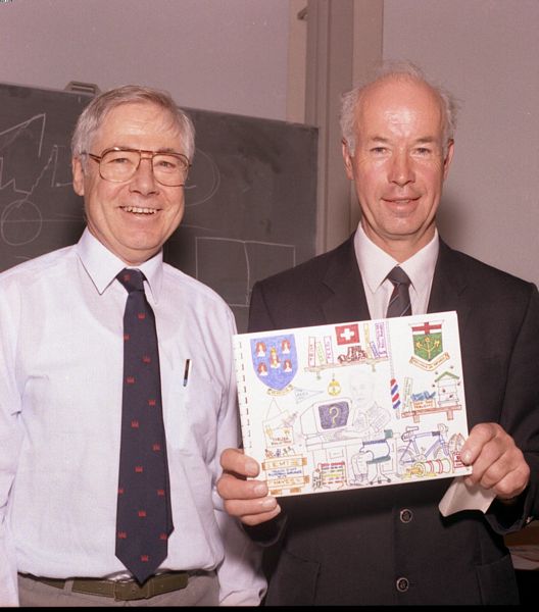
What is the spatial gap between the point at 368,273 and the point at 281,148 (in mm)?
1973

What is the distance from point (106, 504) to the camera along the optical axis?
2.12 meters

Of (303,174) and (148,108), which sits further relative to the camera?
(303,174)

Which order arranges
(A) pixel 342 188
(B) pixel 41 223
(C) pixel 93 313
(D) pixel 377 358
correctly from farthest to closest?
(A) pixel 342 188 > (B) pixel 41 223 > (C) pixel 93 313 > (D) pixel 377 358

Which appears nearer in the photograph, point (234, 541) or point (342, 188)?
point (234, 541)

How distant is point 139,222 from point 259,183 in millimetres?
1815

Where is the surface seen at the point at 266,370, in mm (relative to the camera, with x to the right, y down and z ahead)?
(-6, 147, 1877)

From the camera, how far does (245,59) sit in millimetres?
5012

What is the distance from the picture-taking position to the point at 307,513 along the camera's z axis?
221 centimetres

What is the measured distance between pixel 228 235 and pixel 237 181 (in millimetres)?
273

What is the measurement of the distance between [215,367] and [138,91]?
827 mm

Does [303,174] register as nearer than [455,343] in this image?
No

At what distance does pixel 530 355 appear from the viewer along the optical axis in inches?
87.4

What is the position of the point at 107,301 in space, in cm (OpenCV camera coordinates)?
(-45, -1, 231)

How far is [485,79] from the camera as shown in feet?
13.8

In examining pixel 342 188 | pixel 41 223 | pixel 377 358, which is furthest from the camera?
pixel 342 188

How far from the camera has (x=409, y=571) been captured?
212 cm

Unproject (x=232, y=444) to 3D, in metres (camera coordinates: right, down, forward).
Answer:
(-0.11, 0.41, 2.45)

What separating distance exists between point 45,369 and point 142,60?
303cm

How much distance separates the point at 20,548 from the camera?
2.06 m

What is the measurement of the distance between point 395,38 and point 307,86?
1.89 ft

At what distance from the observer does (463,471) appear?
1928 mm

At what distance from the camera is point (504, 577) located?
216 centimetres
